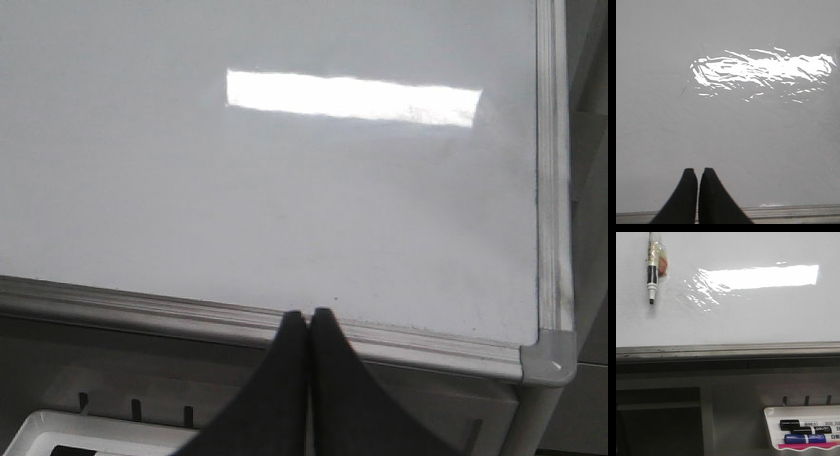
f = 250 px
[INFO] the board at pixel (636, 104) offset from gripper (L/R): left: 64 mm
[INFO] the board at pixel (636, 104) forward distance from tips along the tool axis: 165 mm
